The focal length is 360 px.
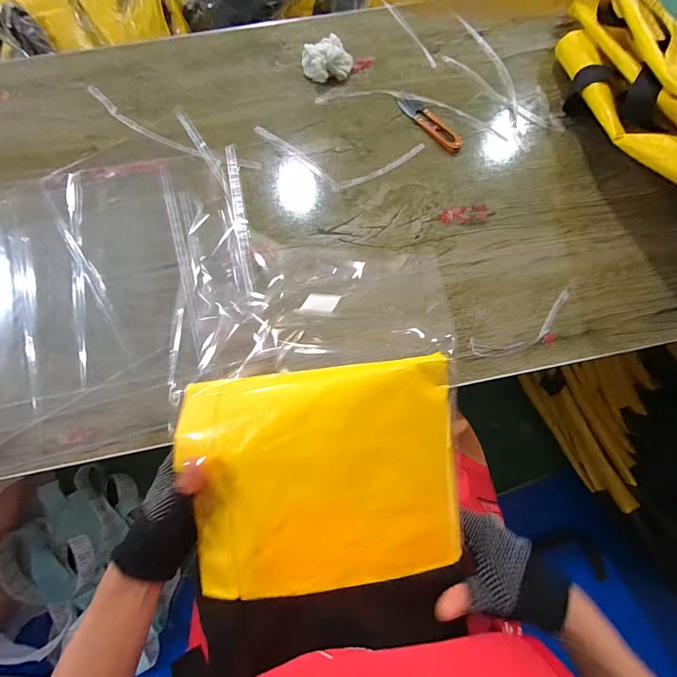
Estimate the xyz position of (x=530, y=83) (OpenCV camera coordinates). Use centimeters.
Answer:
(28.0, -37.2, 52.8)

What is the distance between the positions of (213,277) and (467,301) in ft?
1.009

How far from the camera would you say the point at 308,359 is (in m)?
0.411

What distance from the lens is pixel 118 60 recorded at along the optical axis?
55.4 centimetres

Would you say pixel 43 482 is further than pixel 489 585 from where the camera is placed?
Yes

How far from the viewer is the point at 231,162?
1.610 ft

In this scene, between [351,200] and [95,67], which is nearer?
[351,200]

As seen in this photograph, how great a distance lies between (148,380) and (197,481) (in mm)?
175

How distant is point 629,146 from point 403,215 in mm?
275

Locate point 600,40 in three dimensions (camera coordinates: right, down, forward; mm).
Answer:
(343, -390, 474)

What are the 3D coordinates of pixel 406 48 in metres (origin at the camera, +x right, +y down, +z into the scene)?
(0.101, -0.434, 0.542)

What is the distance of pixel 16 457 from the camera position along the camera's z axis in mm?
407

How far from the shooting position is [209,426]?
324 mm

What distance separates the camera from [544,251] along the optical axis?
46.4cm

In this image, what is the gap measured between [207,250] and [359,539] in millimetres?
358

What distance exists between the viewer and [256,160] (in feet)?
1.628

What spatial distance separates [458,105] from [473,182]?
12.4cm

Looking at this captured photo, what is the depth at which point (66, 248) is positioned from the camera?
0.461 metres

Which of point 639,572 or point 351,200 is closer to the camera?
point 351,200

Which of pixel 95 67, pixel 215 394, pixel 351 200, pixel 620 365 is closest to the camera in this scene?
pixel 215 394

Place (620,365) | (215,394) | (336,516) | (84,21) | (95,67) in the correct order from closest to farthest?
(336,516)
(215,394)
(95,67)
(620,365)
(84,21)

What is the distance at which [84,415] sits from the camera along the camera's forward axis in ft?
1.374

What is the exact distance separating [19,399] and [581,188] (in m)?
0.762
